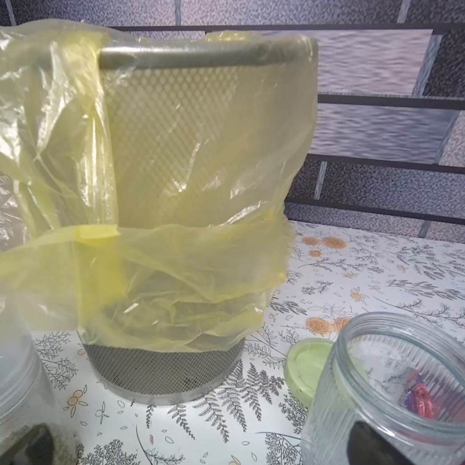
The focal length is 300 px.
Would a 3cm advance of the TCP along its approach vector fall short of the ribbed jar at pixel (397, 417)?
Yes
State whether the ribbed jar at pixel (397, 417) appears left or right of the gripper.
Right
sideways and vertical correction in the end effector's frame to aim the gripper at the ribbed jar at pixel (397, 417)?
10.3cm right, then 4.5cm down
